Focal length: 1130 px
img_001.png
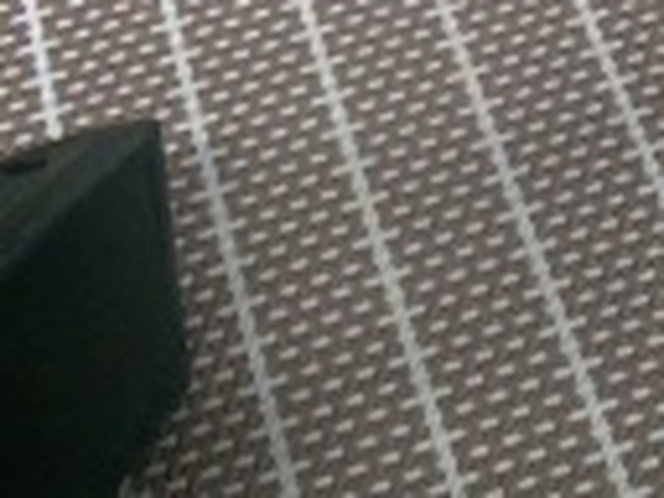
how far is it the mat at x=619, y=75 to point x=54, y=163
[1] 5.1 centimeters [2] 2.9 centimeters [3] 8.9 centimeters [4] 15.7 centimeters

1

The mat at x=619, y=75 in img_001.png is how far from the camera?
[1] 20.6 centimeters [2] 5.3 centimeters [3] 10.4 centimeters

3

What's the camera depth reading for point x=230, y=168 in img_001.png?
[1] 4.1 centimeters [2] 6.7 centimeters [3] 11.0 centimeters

3

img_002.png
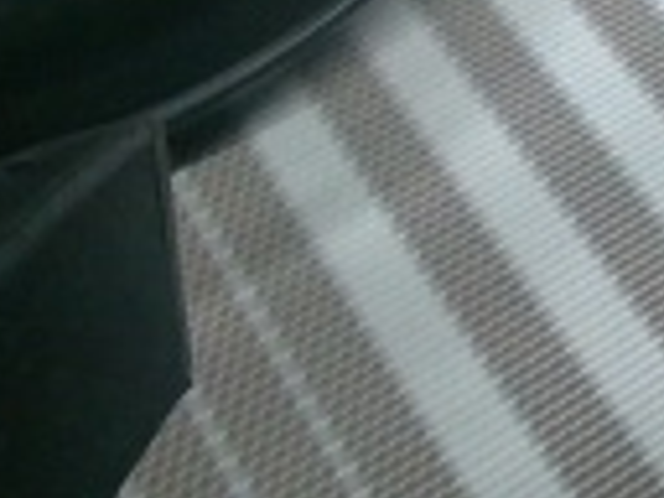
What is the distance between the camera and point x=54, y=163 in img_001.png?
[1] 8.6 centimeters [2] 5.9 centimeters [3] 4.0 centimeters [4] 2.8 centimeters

1

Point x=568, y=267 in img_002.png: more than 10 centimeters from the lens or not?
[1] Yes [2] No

1

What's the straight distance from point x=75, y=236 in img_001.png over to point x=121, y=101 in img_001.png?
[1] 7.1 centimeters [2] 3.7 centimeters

2

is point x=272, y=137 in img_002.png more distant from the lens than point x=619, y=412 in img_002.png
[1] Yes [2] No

1

